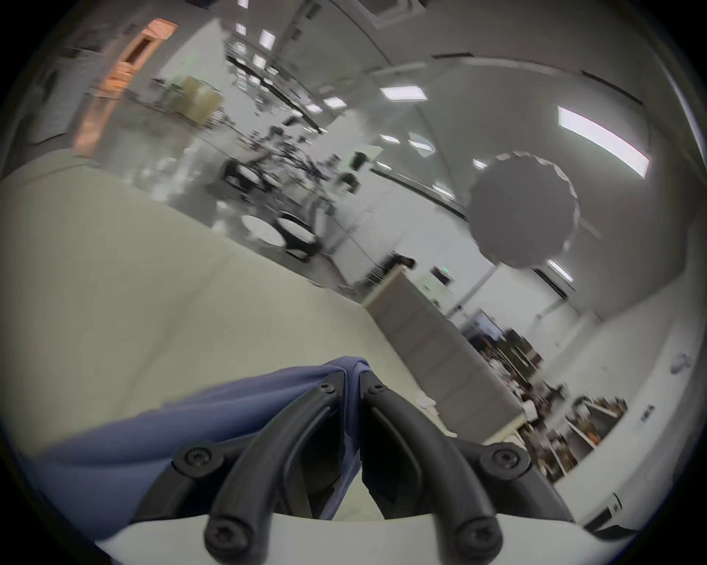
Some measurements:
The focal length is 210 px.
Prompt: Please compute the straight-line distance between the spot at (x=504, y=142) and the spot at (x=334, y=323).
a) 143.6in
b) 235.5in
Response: b)

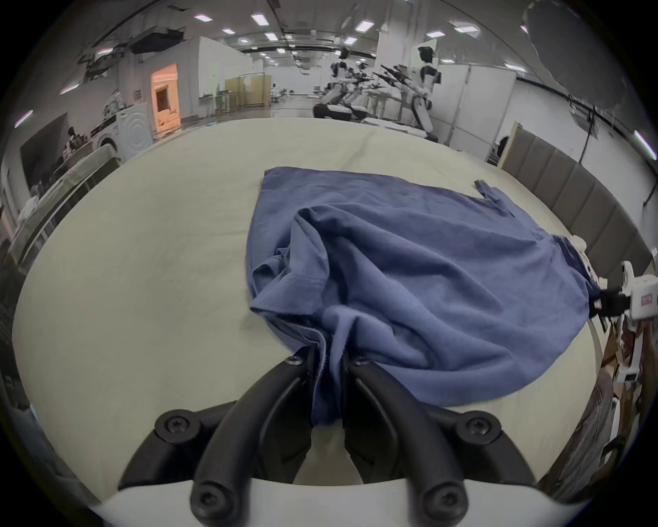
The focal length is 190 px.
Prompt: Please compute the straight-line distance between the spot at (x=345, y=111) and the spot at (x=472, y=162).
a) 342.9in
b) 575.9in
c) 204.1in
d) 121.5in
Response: d)

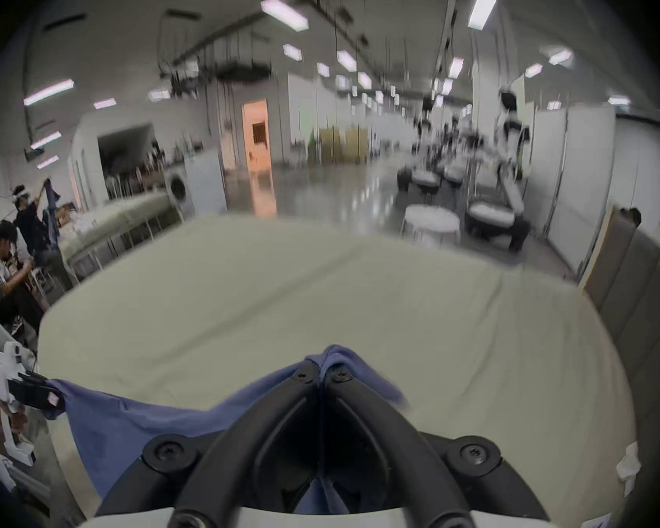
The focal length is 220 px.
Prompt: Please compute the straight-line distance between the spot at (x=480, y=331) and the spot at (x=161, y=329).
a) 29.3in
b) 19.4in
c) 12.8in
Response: a)

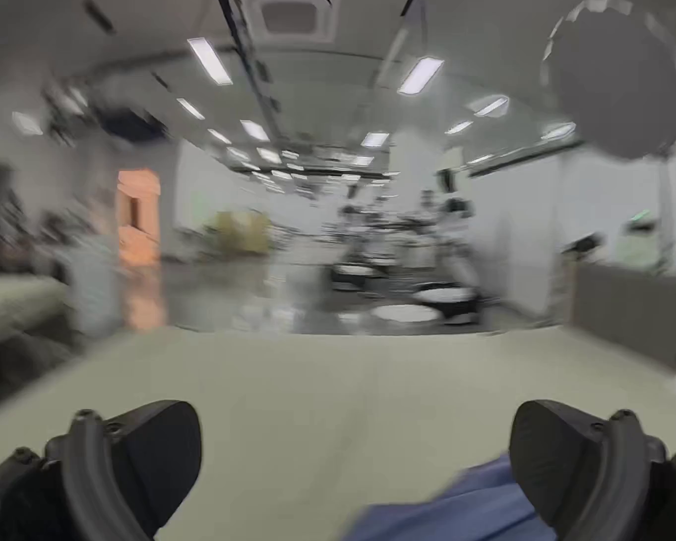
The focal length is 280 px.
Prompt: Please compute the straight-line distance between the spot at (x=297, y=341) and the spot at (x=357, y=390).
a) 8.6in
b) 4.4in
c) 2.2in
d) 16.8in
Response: d)

